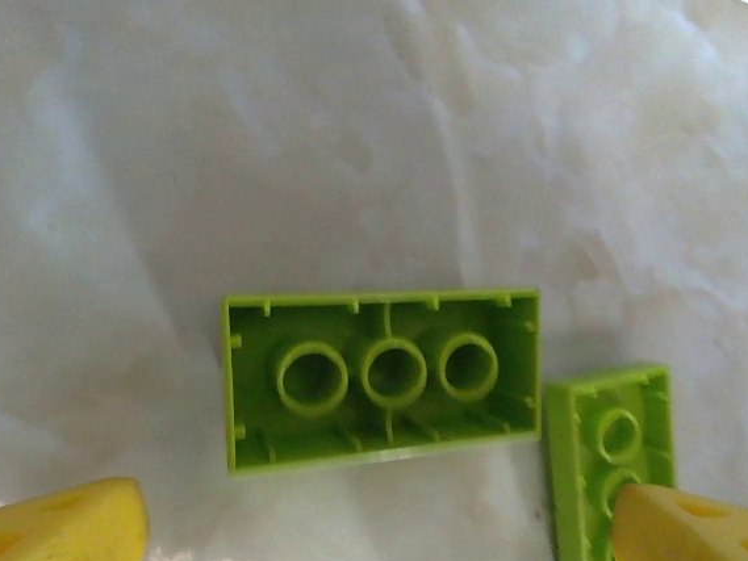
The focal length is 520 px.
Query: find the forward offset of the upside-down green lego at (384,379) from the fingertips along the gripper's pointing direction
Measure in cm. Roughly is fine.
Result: 2 cm forward.
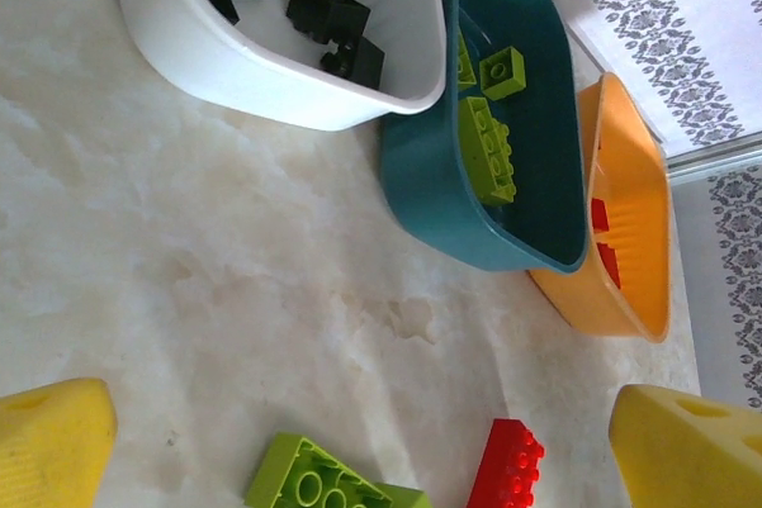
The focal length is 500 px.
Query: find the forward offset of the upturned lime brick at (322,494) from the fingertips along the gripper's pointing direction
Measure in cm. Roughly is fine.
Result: 7 cm forward.
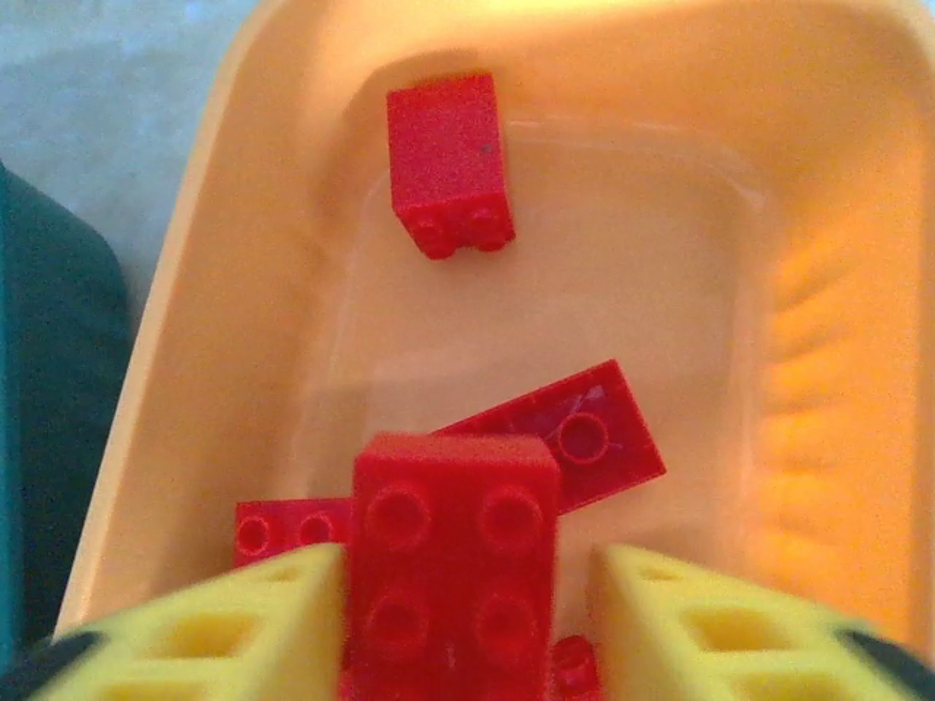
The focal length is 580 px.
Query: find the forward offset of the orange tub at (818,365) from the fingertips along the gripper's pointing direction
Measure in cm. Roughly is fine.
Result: 6 cm forward.
